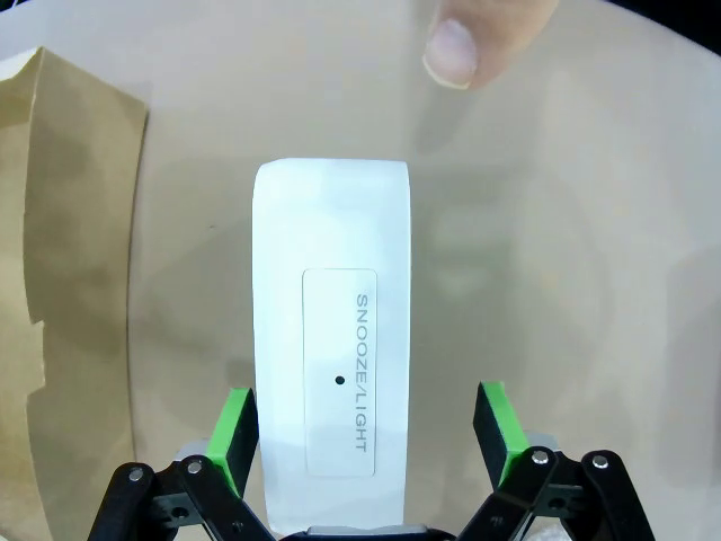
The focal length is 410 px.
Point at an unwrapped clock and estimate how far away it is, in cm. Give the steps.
Position in the image: (331, 338)
Edges: (255, 346), (409, 346)
Size in the image = 409 - 255 = 154 px
Physical size ≈ 4.5 cm
Depth = focal length * physical size / size in the image = 410 * 4.5 / 154 = 12.0 cm
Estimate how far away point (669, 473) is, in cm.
18.1
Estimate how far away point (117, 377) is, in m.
0.19
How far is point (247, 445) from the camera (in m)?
0.12
